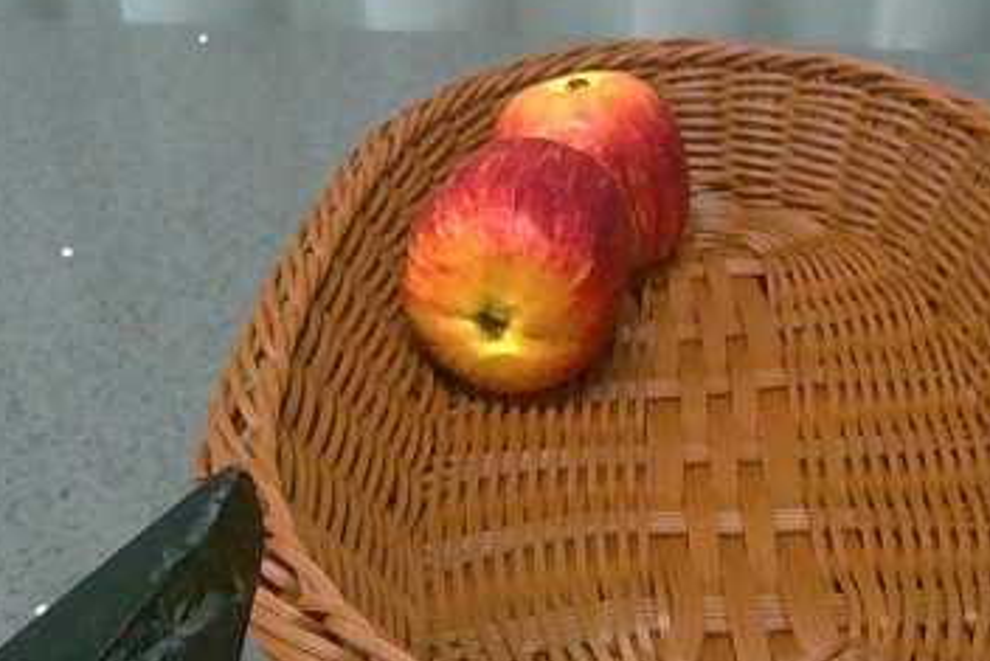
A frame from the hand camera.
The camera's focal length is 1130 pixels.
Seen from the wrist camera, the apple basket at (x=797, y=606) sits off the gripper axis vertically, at 14 cm down.
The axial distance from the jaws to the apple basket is 11 cm.
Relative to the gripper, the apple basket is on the right.
